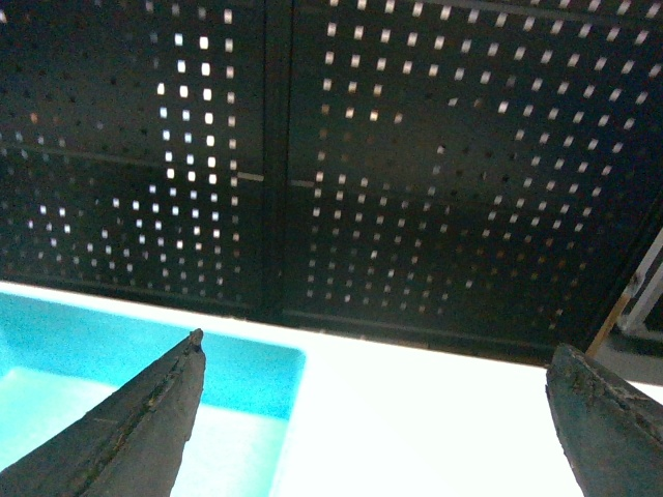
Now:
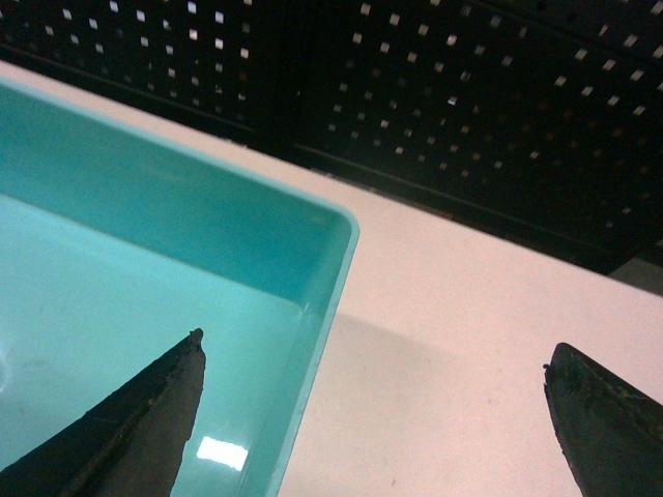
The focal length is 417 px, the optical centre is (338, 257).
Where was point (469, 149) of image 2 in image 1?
[419, 290]
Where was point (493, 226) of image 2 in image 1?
[461, 347]
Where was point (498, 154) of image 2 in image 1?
[441, 289]
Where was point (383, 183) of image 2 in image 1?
[361, 329]
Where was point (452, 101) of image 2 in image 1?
[394, 258]
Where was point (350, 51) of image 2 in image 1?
[312, 238]
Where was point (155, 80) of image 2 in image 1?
[171, 283]
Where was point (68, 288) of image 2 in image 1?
hidden
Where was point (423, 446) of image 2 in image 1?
out of view
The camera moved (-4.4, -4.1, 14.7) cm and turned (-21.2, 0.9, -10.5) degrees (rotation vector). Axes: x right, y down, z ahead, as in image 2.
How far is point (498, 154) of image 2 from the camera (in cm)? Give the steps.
Match in image 1: (441, 289)
Lens distortion: small
With the camera's turn undone = (441, 289) rotated by (21.2, -0.9, 10.5) degrees = (444, 151)
Parallax in x = 444 − 498 = -54 px
Pixels from centre = 444 − 338 = 106 px
Depth = (focal length × move right − pixels from centre × move ahead) / parallax = (417 × (-4.4) − 106 × 14.7) / (-54) = (-1834.8 − 1558.2) / (-54) = -3393 / (-54) = 62.8 cm
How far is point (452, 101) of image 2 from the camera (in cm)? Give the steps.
Match in image 1: (394, 258)
Lens distortion: small
With the camera's turn undone = (394, 258) rotated by (21.2, -0.9, 10.5) degrees = (404, 108)
Parallax in x = 404 − 452 = -48 px
Pixels from centre = 404 − 338 = 66 px
Depth = (focal length × move right − pixels from centre × move ahead) / parallax = (417 × (-4.4) − 66 × 14.7) / (-48) = (-1834.8 − 970.2) / (-48) = -2805 / (-48) = 58.4 cm
